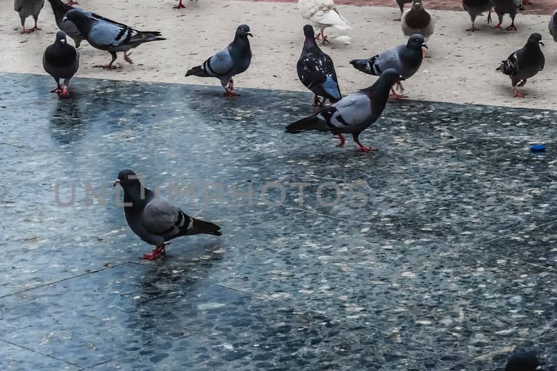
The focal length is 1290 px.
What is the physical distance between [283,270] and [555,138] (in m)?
2.65

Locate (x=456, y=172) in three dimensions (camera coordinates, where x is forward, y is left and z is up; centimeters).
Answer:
(795, -108, 8)

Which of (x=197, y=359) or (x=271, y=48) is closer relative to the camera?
(x=197, y=359)

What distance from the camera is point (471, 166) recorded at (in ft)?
26.4

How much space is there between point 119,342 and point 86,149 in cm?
294

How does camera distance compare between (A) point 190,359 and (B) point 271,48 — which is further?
(B) point 271,48

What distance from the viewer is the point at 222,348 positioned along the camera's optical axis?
227 inches

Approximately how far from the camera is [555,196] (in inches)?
294

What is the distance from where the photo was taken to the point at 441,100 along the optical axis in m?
9.38

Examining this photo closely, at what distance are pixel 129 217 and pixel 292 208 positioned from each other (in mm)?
1136

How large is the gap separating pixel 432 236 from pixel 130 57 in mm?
4584

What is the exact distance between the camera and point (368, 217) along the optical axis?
24.0 feet

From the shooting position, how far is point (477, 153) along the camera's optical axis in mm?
8276

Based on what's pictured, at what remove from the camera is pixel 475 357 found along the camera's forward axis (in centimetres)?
564

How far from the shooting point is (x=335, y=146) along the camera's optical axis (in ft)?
28.1

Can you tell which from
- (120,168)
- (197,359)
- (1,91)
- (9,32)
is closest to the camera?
(197,359)

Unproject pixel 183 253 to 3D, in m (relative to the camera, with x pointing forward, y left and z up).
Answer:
(6.93, 0.51, -0.36)

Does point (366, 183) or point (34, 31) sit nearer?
point (366, 183)

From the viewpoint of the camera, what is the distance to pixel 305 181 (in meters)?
7.92

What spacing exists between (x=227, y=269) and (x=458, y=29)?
5.29m

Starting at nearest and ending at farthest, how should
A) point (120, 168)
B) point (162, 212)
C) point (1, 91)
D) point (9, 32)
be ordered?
point (162, 212) → point (120, 168) → point (1, 91) → point (9, 32)

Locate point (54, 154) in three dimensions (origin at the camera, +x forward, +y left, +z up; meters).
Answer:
(8.51, 1.49, 0.21)

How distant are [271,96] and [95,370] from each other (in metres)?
4.35
